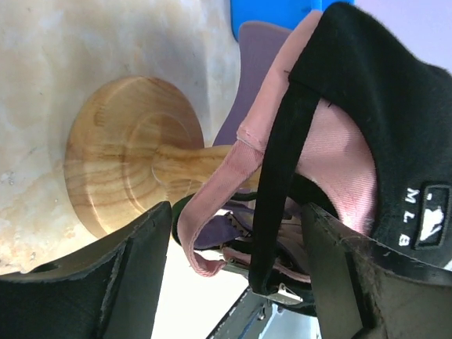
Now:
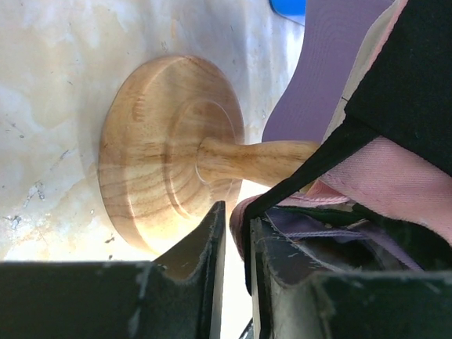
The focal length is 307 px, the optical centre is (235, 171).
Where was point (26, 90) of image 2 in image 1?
[3, 97]
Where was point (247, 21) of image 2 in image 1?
[209, 50]
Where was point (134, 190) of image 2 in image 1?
[93, 182]
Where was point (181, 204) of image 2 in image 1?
[136, 199]
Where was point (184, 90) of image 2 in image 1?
[142, 103]
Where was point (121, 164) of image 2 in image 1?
[83, 160]
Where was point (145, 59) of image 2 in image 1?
[109, 77]
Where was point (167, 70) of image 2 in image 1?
[127, 87]
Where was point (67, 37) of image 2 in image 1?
[40, 58]
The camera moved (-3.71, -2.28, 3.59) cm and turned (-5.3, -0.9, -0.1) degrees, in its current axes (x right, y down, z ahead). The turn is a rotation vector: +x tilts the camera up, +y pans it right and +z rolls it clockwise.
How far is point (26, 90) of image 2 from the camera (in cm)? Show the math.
In image 1: (3, 97)
Lens distortion: small
With the camera's turn undone = (3, 97) rotated by (5.3, 0.9, 0.1) degrees = (5, 67)
Shift in y = 67 - 90 = -23 px
Pixels from centre = 67 - 171 = -104 px
Depth = (focal length * move down - pixels from centre * move ahead) / shift = (307 * (-2.28) - (-104) * 3.59) / (-23) = (-699.96 - (-373.36)) / (-23) = -326.6 / (-23) = 14.2 cm
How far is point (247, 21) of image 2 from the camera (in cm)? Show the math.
In image 1: (209, 50)
Lens distortion: small
With the camera's turn undone = (209, 50) rotated by (5.3, 0.9, 0.1) degrees = (213, 16)
Shift in x = 213 - 247 = -34 px
Pixels from centre = 213 - 235 = -22 px
Depth = (focal length * move right - pixels from centre * move ahead) / shift = (307 * (-3.71) - (-22) * 3.59) / (-34) = (-1138.97 - (-78.98)) / (-34) = -1059.99 / (-34) = 31.2 cm
